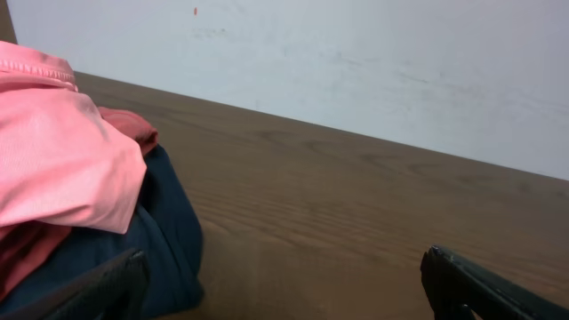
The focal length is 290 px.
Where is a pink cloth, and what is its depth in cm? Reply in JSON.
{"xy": [123, 119], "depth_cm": 28.2}
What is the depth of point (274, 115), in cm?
61.2
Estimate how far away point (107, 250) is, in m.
0.21
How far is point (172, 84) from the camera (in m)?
0.59
